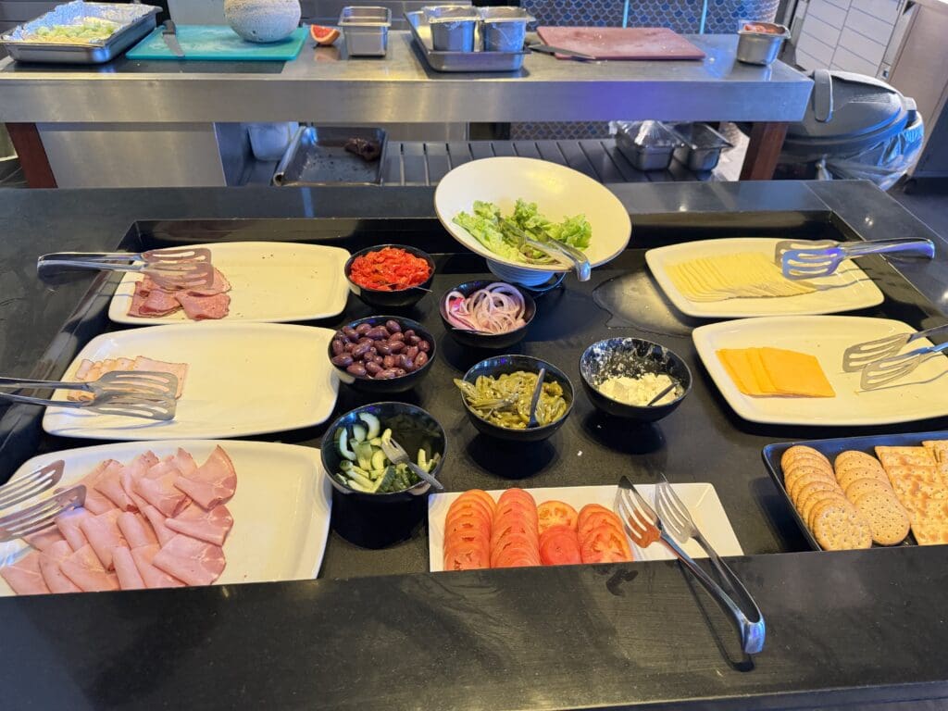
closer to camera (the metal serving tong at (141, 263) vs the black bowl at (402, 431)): the black bowl
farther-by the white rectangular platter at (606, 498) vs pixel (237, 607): 17cm
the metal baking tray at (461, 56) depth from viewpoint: 181cm
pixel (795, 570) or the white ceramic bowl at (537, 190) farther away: the white ceramic bowl at (537, 190)
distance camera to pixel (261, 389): 114cm
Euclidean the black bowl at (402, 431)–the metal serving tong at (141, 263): 52cm
